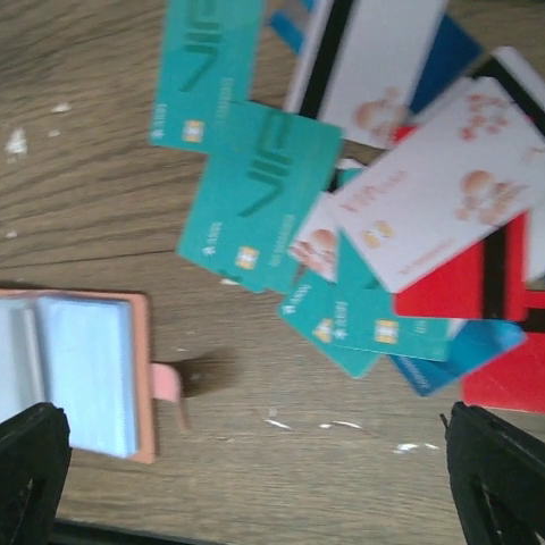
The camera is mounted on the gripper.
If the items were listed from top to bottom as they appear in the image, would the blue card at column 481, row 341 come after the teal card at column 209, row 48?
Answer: Yes.
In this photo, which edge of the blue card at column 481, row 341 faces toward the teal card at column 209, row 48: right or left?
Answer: Left.
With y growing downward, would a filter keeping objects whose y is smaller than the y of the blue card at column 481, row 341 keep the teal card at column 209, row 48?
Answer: Yes.
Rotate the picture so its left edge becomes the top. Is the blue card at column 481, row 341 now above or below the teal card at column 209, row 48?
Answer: Below.
